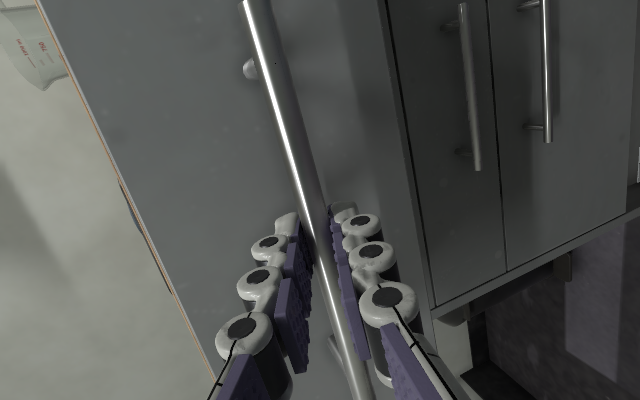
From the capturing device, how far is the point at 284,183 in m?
0.18

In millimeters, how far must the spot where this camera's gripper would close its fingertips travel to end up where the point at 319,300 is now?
69

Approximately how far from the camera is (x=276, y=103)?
5.01 inches

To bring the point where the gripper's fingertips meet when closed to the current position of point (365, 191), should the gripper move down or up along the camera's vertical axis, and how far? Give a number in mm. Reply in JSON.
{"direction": "up", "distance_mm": 25}

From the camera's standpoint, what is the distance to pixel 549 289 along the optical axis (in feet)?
3.62

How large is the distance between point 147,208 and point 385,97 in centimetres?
13.0

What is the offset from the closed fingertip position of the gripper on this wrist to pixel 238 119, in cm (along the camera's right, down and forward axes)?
(-3.9, -5.8, 1.7)

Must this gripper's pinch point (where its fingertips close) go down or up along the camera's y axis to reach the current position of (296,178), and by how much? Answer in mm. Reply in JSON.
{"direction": "up", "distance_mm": 28}

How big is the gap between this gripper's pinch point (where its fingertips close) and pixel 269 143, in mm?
59

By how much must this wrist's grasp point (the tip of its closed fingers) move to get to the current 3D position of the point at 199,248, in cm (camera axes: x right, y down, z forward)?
(-6.0, 0.4, 2.6)

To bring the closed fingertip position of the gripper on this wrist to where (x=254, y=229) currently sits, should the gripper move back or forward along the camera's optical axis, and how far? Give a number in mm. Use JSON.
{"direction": "forward", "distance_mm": 33}

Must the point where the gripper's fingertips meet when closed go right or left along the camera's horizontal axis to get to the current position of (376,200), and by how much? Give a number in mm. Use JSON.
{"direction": "right", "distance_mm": 32}

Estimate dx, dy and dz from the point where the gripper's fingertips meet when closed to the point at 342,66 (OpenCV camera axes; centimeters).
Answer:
(1.1, -8.6, 2.7)

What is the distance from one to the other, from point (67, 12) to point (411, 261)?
208mm

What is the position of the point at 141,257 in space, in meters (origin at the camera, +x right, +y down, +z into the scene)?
(-0.481, 0.155, 0.954)

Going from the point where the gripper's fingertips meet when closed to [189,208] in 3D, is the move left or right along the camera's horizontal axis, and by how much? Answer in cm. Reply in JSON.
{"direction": "left", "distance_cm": 6.2}

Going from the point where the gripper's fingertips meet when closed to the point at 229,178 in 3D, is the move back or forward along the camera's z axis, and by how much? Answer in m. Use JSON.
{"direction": "forward", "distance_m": 0.022}

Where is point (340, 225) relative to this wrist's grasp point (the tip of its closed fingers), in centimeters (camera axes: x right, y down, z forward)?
(0.8, -1.0, -0.9)

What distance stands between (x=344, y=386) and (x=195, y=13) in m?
0.23

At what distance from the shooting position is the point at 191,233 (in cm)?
17.1
